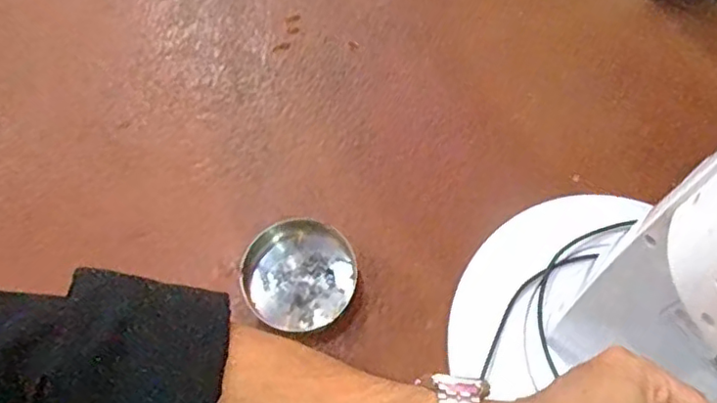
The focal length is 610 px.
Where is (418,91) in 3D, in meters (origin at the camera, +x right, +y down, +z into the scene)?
(0.077, -0.143, 0.773)

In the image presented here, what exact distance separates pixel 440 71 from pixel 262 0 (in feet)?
0.879

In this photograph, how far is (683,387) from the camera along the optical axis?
31.3 cm

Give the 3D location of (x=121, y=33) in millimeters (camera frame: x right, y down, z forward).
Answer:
(-329, -234, 835)

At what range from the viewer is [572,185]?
0.709m

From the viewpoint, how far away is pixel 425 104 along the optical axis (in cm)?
76.5

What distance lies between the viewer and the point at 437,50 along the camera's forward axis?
0.805m

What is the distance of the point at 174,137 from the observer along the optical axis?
2.501 feet

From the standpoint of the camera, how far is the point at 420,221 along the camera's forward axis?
702 millimetres

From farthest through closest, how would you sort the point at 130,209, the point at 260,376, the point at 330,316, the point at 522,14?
the point at 522,14 → the point at 130,209 → the point at 330,316 → the point at 260,376

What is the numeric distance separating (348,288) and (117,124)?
1.202 ft

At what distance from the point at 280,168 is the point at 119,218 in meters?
0.201

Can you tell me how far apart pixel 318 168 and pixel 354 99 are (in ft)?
0.353

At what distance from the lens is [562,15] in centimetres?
81.8

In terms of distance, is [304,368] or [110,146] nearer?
[304,368]

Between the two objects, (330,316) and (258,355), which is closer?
(258,355)

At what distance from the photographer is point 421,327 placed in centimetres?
65.4

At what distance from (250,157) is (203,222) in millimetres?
95

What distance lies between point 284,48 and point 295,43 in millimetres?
17

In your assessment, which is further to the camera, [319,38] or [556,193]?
[319,38]

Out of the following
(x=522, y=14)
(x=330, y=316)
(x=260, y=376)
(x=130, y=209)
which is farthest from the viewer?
(x=522, y=14)

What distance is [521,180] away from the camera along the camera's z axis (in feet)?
2.357

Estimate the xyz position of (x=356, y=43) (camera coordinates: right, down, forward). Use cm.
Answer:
(-0.2, -21.3, 80.1)
